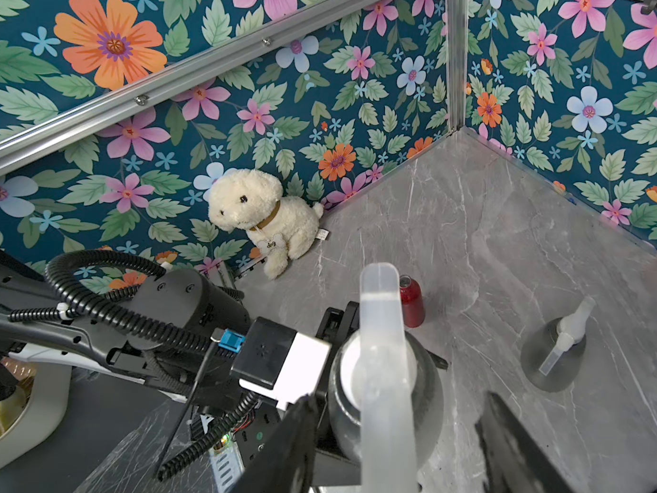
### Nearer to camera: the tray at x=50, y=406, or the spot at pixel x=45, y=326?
spot at pixel x=45, y=326

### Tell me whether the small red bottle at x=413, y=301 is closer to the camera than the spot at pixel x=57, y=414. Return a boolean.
True

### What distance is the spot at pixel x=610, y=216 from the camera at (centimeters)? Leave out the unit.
57.3

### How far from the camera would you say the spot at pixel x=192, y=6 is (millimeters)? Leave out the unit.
510

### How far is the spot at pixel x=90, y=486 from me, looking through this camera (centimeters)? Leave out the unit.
64.0

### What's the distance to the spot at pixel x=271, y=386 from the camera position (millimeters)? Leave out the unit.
189

